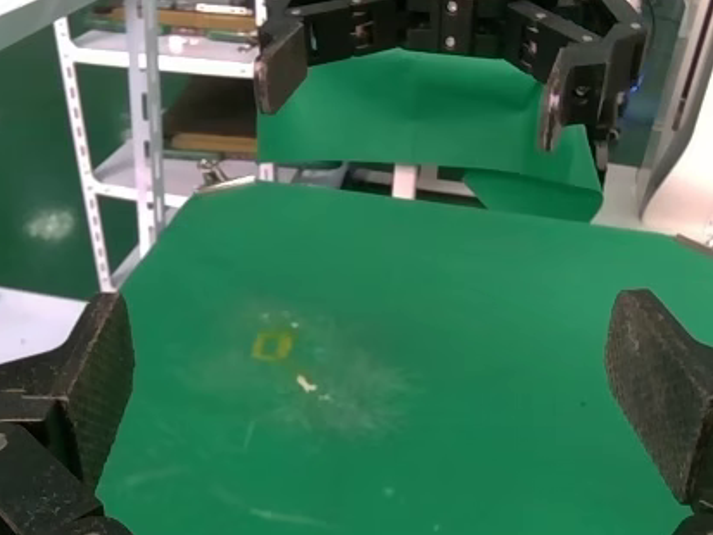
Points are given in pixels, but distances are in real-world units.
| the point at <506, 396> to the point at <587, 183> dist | 0.922 m |
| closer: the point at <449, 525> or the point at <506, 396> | the point at <449, 525> |
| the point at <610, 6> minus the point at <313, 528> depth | -0.181 m |
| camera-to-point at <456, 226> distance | 0.847 m |
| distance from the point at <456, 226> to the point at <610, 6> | 0.543 m |
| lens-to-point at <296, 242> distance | 0.785 m |
